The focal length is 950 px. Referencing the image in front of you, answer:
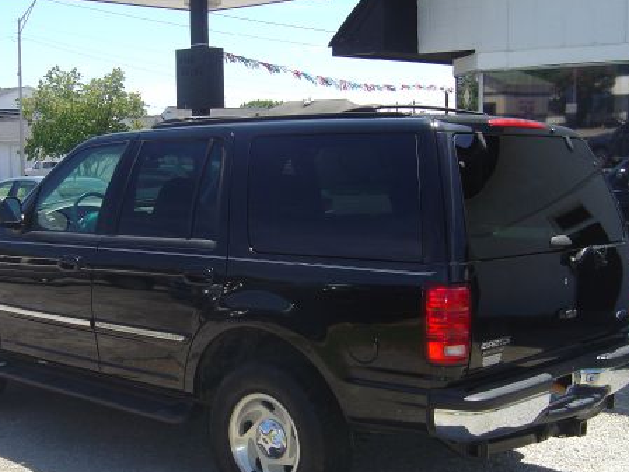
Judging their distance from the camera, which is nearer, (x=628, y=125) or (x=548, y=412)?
(x=548, y=412)

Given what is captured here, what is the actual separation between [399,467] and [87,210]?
2484 millimetres

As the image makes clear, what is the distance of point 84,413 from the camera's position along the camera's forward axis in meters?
6.67

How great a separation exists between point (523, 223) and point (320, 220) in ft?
3.29

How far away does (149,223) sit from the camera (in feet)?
17.9

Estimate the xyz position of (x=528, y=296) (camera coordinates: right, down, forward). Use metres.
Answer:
(1.02, 0.29, 4.59)

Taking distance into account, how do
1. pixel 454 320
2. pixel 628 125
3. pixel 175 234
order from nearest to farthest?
pixel 454 320 < pixel 175 234 < pixel 628 125

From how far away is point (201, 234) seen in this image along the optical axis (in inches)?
202

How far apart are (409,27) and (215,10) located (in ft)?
27.6

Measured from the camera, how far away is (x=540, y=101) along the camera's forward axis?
9.39 metres

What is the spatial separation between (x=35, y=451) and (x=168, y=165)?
78.5 inches

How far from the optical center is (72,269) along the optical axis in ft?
18.7

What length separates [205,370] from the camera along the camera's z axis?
511 centimetres

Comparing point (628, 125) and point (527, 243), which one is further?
point (628, 125)

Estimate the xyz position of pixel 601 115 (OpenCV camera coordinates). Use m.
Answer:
(2.69, -1.13, 9.05)

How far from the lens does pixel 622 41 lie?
8814 mm

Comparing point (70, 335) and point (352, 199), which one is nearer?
point (352, 199)

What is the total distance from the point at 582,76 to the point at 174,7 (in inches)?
415

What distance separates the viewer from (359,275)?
4372 mm

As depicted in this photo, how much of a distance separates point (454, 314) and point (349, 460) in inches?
39.4

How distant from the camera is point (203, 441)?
19.8ft

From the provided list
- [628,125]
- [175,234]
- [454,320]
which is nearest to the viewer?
[454,320]

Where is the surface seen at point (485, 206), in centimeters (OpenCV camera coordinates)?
(80, -14, 450)
